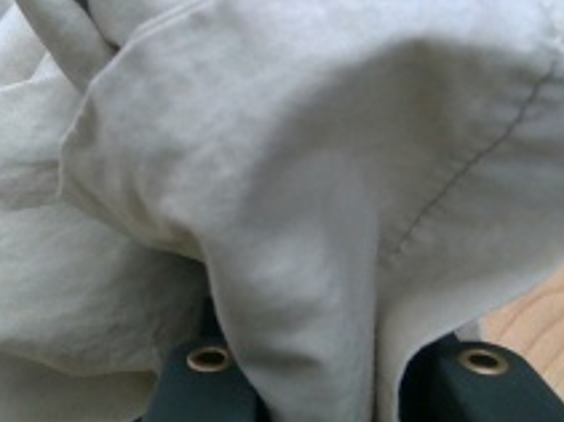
pixel column 386, row 158 distance from lens: 7.0 cm
pixel column 519, row 180 vs pixel column 12, row 161 closest: pixel column 519, row 180
line length pixel column 228, row 97 to pixel column 519, row 180: 3.6 cm
viewer distance to pixel column 490, row 276: 7.7 cm
pixel column 388, row 313 / pixel column 490, row 276 distance: 1.4 cm
pixel column 388, row 313 depth value: 7.8 cm
sensor-to-pixel column 228, row 97 distance: 6.3 cm
